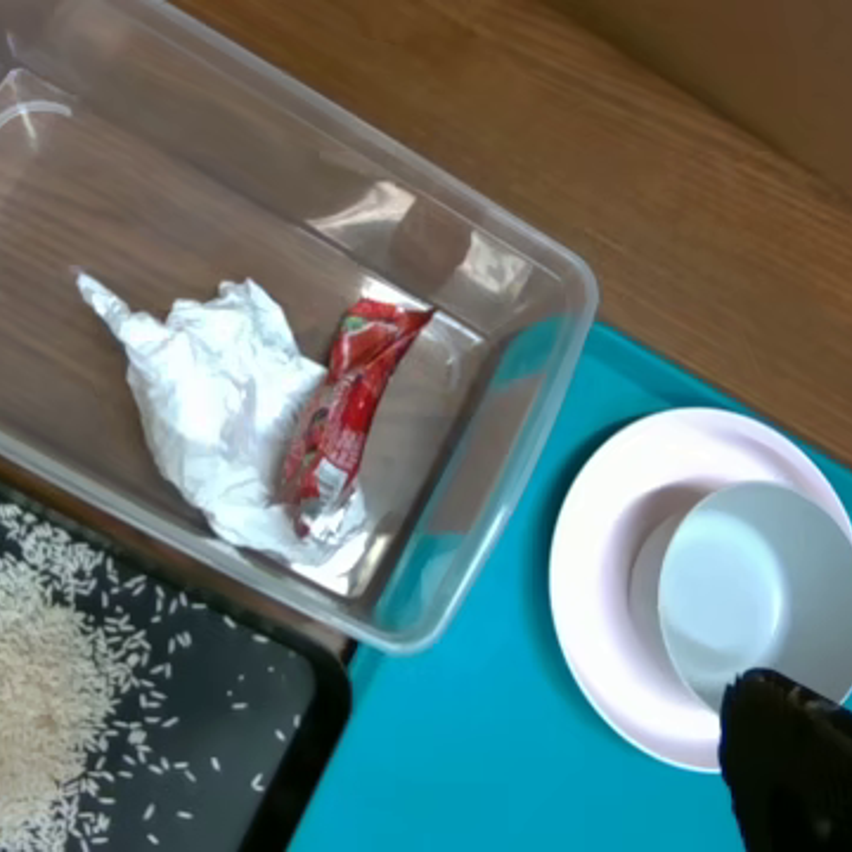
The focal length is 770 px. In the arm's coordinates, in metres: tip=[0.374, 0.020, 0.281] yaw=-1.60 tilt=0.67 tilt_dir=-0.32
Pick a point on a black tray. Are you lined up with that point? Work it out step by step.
Black tray: at (254, 661)
Going straight down, the gripper lands at: (226, 604)
Offset right in the picture ≈ 0.015 m
Offset up in the picture ≈ -0.027 m
Picture right, in the arm's axes = (cos(yaw), sin(yaw)) = (cos(-1.60), sin(-1.60)) = (-0.029, -1.000)
Picture up, in the arm's axes = (-sin(yaw), cos(yaw)) = (1.000, -0.029)
Move = offset right × picture right + offset up × picture up = 0.015 × (-0.029, -1.000) + (-0.027) × (1.000, -0.029) = (-0.027, -0.014) m
Goal = tip + move = (0.374, 0.020) + (-0.027, -0.014) = (0.347, 0.006) m
Length of the move = √((-0.027)² + (-0.014)²) = 0.030 m
Lined up (within 0.02 m)? 0.030 ≥ 0.02, so no
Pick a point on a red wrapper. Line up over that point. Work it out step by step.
Red wrapper: at (382, 327)
Going straight down, the gripper lands at: (226, 604)
Offset right in the picture ≈ 0.072 m
Offset up in the picture ≈ 0.138 m
Picture right, in the arm's axes = (cos(yaw), sin(yaw)) = (cos(-1.60), sin(-1.60)) = (-0.029, -1.000)
Picture up, in the arm's axes = (-sin(yaw), cos(yaw)) = (1.000, -0.029)
Move = offset right × picture right + offset up × picture up = 0.072 × (-0.029, -1.000) + 0.138 × (1.000, -0.029) = (0.136, -0.076) m
Goal = tip + move = (0.374, 0.020) + (0.136, -0.076) = (0.510, -0.056) m
Length of the move = √(0.136² + (-0.076)²) = 0.156 m
Already lined up (within 0.02 m)? 0.156 ≥ 0.02, so no
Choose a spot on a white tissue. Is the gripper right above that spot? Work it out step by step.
White tissue: at (223, 379)
Going straight down, the gripper lands at: (226, 604)
Offset right in the picture ≈ -0.007 m
Offset up in the picture ≈ 0.100 m
Picture right, in the arm's axes = (cos(yaw), sin(yaw)) = (cos(-1.60), sin(-1.60)) = (-0.029, -1.000)
Picture up, in the arm's axes = (-sin(yaw), cos(yaw)) = (1.000, -0.029)
Move = offset right × picture right + offset up × picture up = -0.007 × (-0.029, -1.000) + 0.100 × (1.000, -0.029) = (0.100, 0.004) m
Goal = tip + move = (0.374, 0.020) + (0.100, 0.004) = (0.474, 0.024) m
Length of the move = √(0.100² + 0.004²) = 0.100 m
Lined up (within 0.02 m)? 0.100 ≥ 0.02, so no
